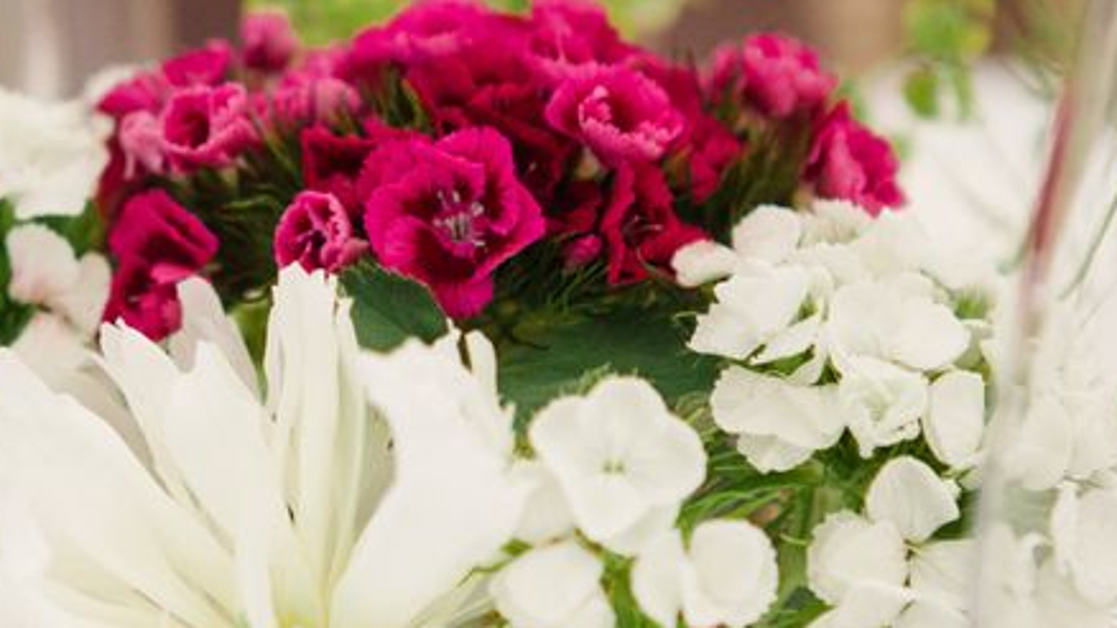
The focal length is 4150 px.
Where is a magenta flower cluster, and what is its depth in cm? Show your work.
Location: (460, 149)
Opposite edges: (100, 187), (873, 134)
Size in pixels = sqrt((873 - 100)^2 + (187 - 134)^2) = 775 px
Physical size: about 9.2 cm
Depth = focal length * physical size / size in pixels = 4150 * 9.2 / 775 = 49.3 cm
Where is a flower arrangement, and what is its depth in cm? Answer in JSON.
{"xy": [414, 486], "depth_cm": 43.8}
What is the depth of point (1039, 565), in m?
0.468
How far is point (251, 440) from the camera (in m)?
0.452
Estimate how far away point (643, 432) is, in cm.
44.6
